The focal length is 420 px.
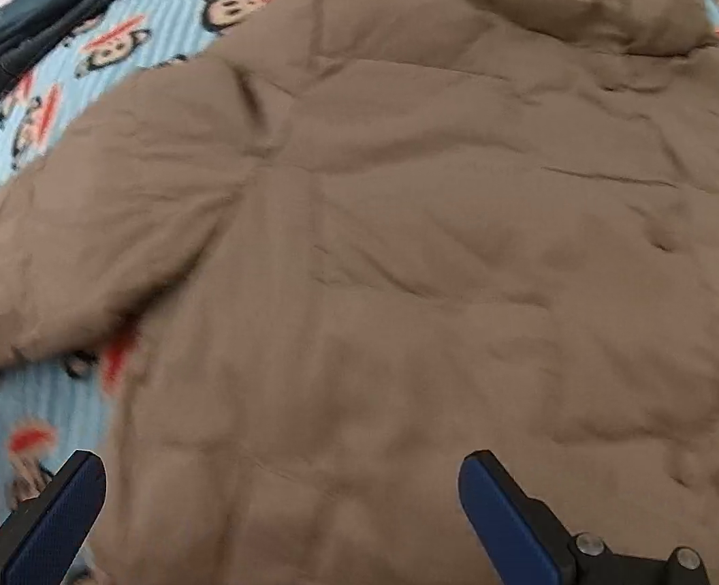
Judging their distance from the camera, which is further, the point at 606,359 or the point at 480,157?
the point at 480,157

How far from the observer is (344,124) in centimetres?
16.2

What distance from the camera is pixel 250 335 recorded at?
14.2 centimetres

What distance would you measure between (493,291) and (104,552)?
180mm

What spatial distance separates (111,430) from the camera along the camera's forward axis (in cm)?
13.6

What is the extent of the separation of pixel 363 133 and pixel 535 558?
15.2 cm

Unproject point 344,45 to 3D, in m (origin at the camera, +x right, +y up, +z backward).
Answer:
(-0.002, 0.115, -0.171)

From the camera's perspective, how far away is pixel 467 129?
15.7 centimetres

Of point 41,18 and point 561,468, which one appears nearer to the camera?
point 561,468

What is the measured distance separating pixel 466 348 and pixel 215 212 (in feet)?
0.341

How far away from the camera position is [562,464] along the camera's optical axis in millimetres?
111

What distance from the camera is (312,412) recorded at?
0.431ft

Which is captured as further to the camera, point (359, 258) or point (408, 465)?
point (359, 258)

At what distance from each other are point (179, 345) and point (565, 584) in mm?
143

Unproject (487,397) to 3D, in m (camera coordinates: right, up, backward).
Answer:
(0.041, -0.031, -0.124)

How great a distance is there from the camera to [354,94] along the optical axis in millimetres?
166

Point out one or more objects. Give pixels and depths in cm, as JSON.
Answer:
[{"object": "striped monkey-print blanket", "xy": [169, 13], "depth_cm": 23.1}]

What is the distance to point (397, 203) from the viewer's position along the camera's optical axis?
151mm
